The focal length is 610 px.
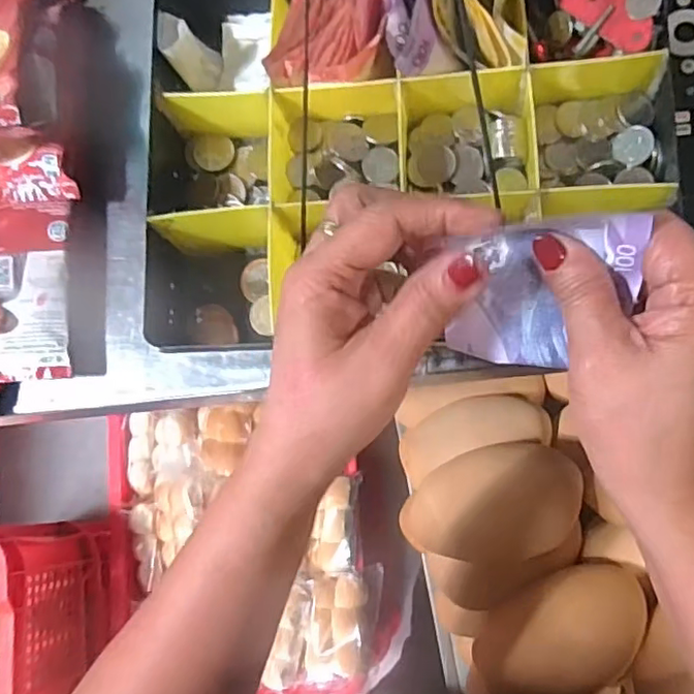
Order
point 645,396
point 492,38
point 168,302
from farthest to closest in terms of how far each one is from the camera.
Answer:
point 168,302 > point 492,38 > point 645,396

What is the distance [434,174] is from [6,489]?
3.770 feet

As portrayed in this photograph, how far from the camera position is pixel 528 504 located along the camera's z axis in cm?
43.3

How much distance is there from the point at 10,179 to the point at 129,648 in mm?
303

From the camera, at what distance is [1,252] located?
0.421 m

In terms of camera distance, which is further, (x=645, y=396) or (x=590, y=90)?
(x=590, y=90)

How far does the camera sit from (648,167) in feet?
1.160

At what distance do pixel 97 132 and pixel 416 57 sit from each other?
8.65 inches

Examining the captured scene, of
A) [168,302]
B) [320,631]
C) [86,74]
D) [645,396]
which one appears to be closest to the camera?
[645,396]

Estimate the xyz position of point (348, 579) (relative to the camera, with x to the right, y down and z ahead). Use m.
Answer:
(0.003, 0.309, 0.789)

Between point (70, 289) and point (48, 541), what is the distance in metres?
0.516

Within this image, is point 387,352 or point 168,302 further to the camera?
point 168,302

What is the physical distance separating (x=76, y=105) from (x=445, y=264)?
12.53 inches

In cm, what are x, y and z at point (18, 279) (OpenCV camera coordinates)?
(-20.4, -4.0, 41.6)

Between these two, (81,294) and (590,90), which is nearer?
(590,90)

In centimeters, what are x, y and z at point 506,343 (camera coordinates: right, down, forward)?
(6.9, -0.1, 25.8)

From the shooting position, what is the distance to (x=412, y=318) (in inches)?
9.08

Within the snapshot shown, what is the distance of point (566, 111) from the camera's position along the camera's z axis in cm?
37.0

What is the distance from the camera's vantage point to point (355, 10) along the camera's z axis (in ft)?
1.202

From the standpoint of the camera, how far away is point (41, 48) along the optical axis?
41.8 cm

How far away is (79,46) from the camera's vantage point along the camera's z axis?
44.0 centimetres

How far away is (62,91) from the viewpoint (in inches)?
16.85

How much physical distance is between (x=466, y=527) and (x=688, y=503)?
9.17 inches
